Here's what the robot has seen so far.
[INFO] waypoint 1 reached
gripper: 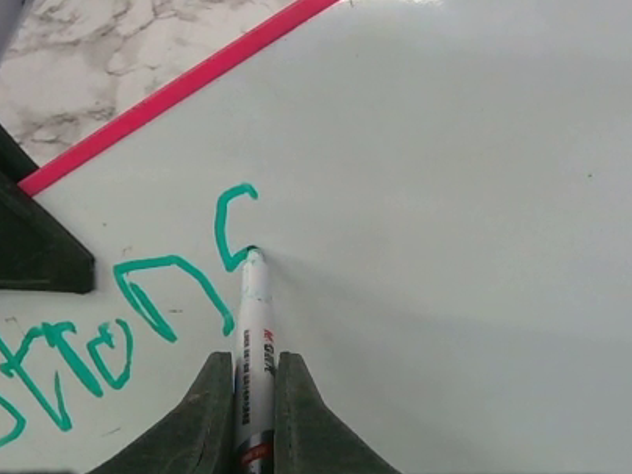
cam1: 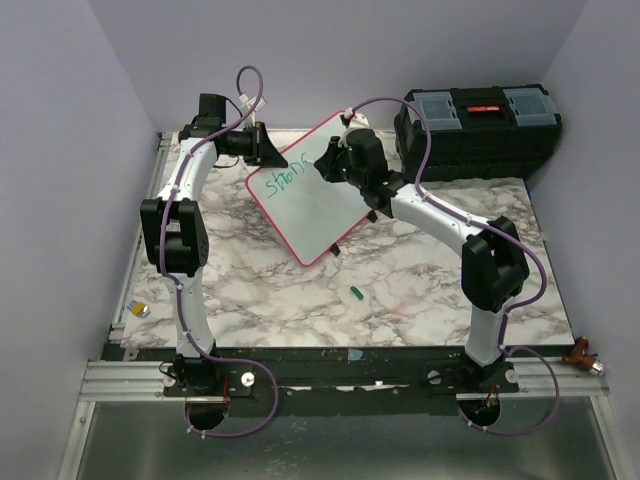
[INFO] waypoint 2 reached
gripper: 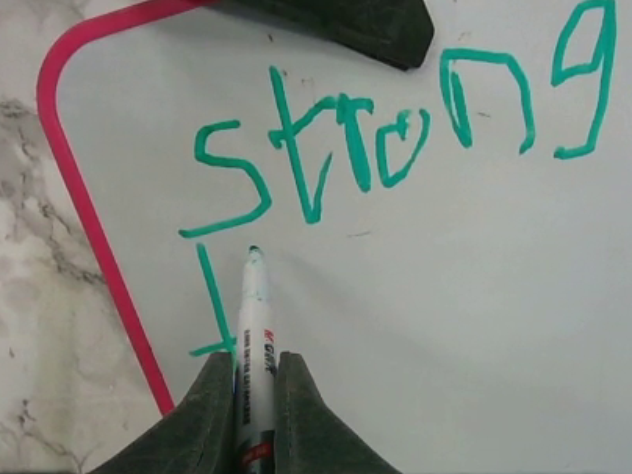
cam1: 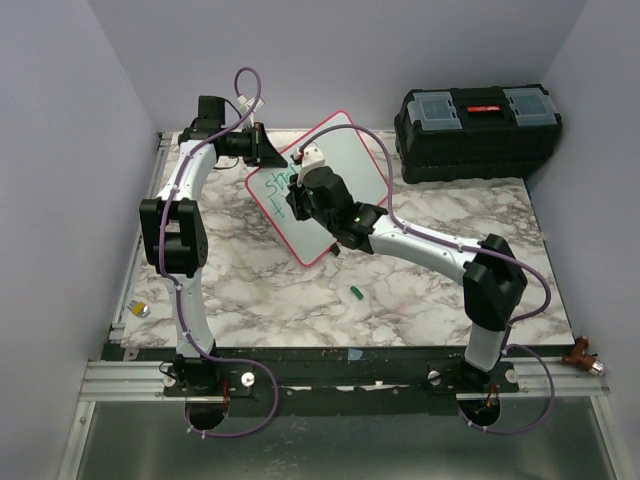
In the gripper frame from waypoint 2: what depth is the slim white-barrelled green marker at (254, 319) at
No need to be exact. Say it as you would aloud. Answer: one hundred forty-seven millimetres
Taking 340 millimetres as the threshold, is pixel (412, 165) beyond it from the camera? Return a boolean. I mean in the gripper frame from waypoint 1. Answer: false
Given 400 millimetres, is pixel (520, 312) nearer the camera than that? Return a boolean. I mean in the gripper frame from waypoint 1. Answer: true
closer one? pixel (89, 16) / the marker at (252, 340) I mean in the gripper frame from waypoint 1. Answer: the marker at (252, 340)
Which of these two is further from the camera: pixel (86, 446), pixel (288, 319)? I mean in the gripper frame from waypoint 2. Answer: pixel (86, 446)
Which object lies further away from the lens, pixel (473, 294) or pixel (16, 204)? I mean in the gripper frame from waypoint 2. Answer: pixel (16, 204)
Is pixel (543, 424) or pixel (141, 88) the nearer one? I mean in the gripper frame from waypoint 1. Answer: pixel (543, 424)
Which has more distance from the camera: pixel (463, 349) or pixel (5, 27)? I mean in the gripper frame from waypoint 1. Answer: pixel (5, 27)
